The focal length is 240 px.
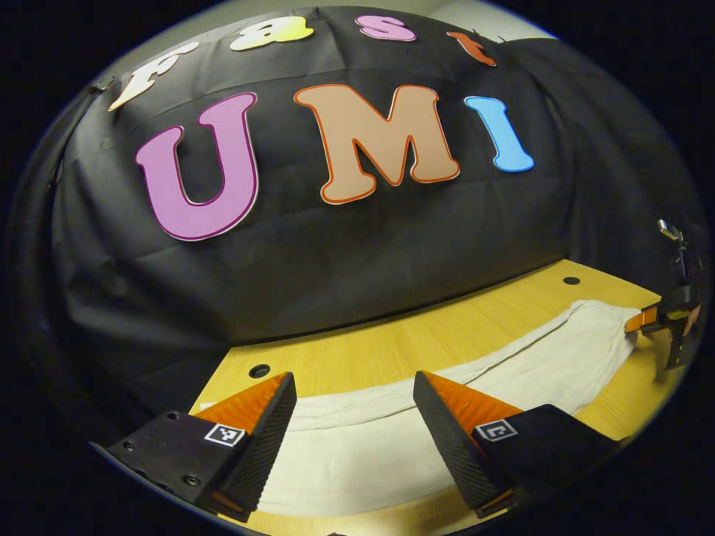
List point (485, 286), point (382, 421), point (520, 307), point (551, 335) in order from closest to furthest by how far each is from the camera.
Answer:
point (382, 421)
point (551, 335)
point (520, 307)
point (485, 286)

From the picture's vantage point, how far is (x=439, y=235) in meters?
0.48

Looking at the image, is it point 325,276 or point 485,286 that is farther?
point 485,286

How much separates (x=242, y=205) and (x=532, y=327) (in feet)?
1.95

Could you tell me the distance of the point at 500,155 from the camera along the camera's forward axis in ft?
1.46

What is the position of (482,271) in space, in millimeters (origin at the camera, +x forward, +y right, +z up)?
(534, 309, -8)

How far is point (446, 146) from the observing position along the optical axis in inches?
16.83

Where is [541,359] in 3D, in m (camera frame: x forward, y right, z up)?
(0.269, 0.296, -0.164)

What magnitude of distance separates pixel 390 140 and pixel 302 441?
23.28 inches

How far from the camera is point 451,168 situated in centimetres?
44.3

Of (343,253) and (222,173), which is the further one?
(343,253)

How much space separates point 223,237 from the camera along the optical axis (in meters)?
0.39

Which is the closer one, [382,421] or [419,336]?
[382,421]

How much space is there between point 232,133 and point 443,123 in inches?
16.84

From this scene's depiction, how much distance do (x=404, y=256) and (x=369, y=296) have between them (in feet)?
0.40

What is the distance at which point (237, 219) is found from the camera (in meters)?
0.38

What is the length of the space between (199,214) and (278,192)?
6.19 inches

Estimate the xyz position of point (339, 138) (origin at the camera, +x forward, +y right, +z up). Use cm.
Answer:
(37.4, -3.1, 26.9)

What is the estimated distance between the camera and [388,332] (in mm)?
500

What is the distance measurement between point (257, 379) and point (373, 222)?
1.430 ft

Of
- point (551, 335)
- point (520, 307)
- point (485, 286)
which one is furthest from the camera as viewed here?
point (485, 286)

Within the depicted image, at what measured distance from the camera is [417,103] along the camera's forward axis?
15.30 inches

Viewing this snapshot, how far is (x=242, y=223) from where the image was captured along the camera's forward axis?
0.39 m
